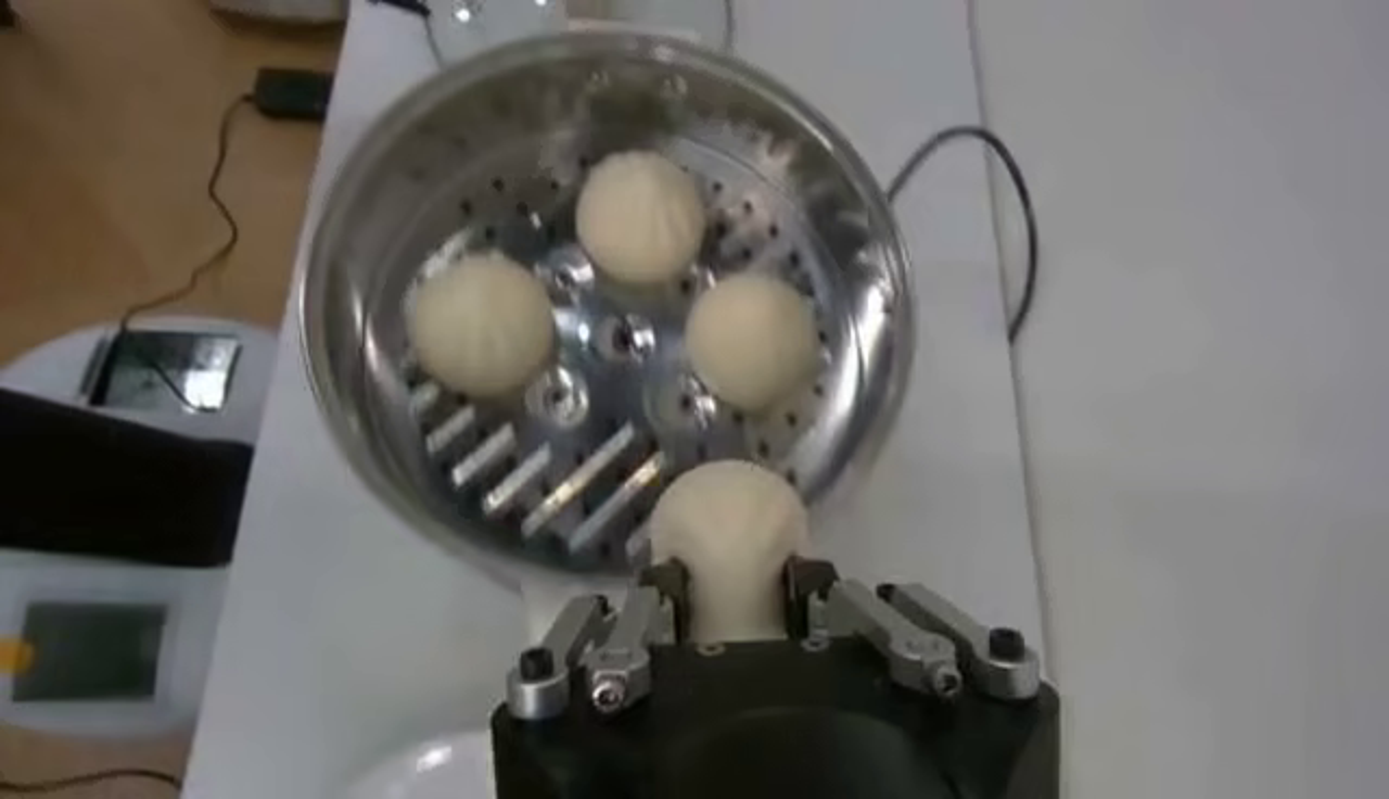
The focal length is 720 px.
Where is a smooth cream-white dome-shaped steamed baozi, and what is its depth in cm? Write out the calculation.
Location: (480, 322)
Edges: (422, 364), (546, 291)
Size in the image = sqrt((546 - 422)**2 + (364 - 291)**2) = 144 px
Real size ~ 7.4 cm
Depth = focal length * real size / size in the image = 720 * 7.4 / 144 = 37.0 cm
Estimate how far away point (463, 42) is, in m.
0.63
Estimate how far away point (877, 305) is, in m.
0.38
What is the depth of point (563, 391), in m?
0.40
